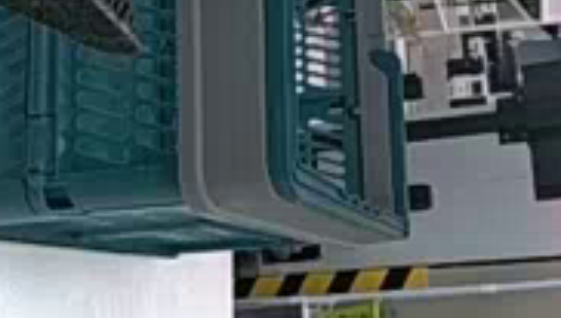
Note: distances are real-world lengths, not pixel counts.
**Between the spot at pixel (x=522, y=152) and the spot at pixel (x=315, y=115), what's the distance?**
Approximately 1.783 m

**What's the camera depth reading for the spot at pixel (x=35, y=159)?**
Approximately 0.379 m

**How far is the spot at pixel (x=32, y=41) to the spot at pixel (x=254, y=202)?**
Approximately 0.158 m

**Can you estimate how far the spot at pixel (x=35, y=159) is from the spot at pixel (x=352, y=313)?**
Approximately 1.713 m

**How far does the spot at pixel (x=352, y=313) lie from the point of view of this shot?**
Approximately 1.992 m

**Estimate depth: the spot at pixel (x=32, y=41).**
Approximately 0.395 m

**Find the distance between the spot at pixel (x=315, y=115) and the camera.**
Approximately 0.649 m

